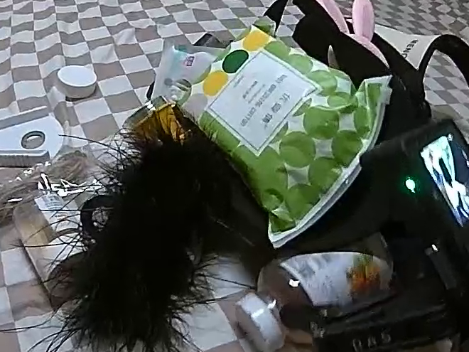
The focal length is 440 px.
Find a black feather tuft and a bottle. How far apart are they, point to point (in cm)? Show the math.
Black feather tuft: at (173, 205), depth ≈ 33.3 cm
Bottle: at (319, 279), depth ≈ 29.2 cm
Gap in the image plane ≈ 11.5 cm
Depth gap = 33.3 − 29.2 = 4.1 cm
Distance = √(gap in the image plane² + depth gap²) = √(11.5² + 4.1²) = 12.2 cm
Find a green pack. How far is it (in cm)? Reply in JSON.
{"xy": [291, 119], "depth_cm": 30.1}
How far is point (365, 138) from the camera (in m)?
0.285
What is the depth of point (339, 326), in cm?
22.5
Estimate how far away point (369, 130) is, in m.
0.284
